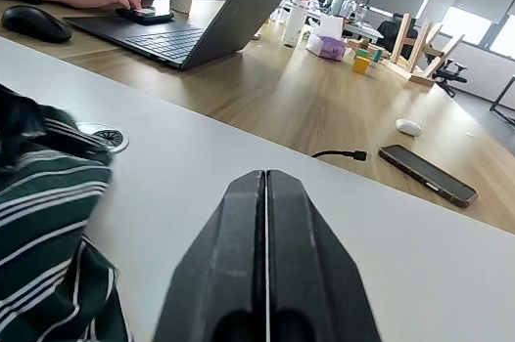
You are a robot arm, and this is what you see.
(1) Before I do anything, I need to know how wide the black mouse is. Roughly is fine. Tell me briefly.
Solution: The black mouse: about 4cm.
(2) the depth at the striped cloth? Roughly is fine. Tell me briefly.
Solution: Estimated at 13cm.
